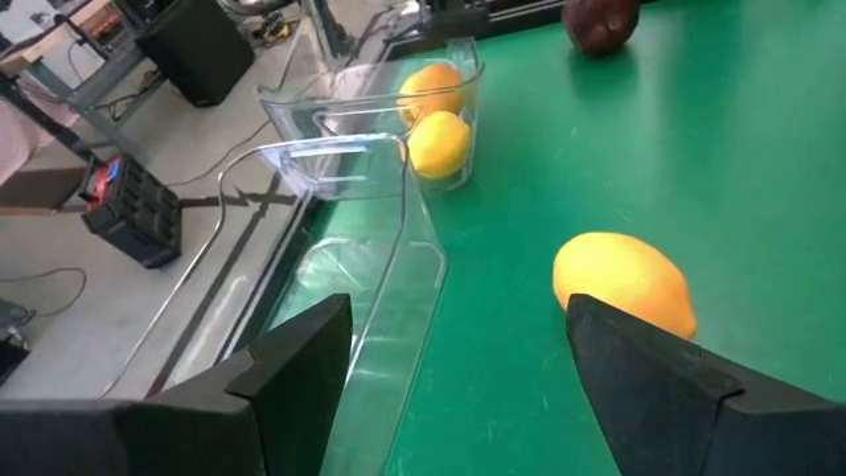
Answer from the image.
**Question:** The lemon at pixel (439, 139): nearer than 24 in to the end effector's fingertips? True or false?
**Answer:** True

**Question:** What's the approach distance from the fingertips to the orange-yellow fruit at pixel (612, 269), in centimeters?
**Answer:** 10.7

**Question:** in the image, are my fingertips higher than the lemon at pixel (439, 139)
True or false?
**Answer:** False

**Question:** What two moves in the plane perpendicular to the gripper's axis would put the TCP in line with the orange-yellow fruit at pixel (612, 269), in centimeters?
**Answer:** 8.6 right, then 3.4 down

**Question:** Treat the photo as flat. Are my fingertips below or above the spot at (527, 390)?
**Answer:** Above

